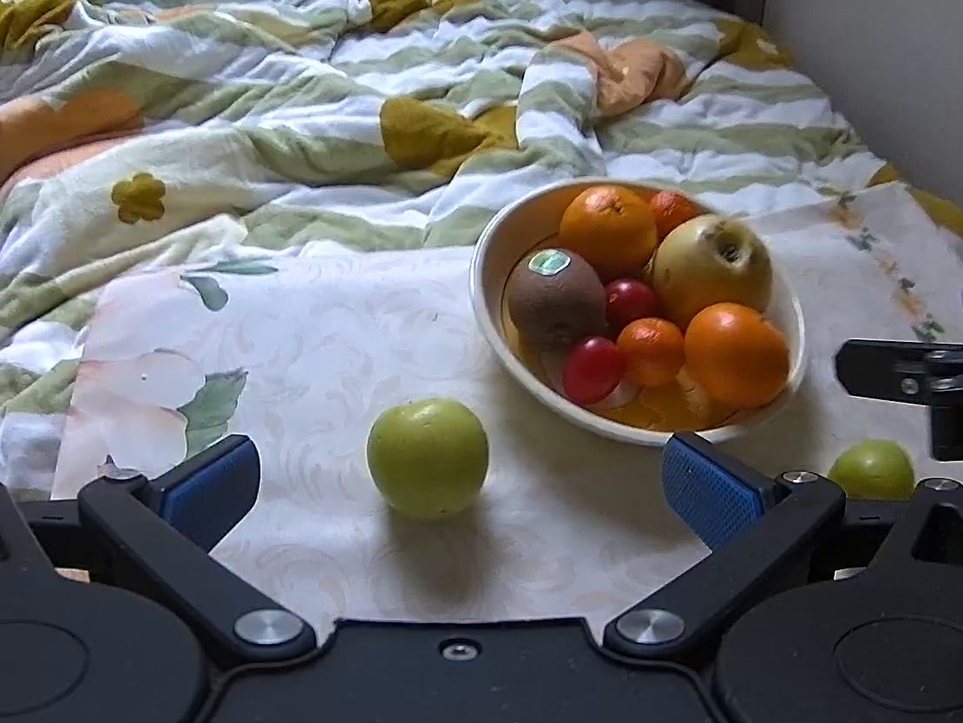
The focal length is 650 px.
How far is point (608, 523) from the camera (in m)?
0.287
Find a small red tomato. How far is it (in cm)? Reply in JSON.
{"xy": [596, 363], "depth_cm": 31.5}
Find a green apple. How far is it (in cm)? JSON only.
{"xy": [427, 449], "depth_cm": 26.3}
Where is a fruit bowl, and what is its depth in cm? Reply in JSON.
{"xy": [528, 226], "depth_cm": 39.6}
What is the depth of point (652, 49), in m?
0.946
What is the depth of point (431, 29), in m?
1.023
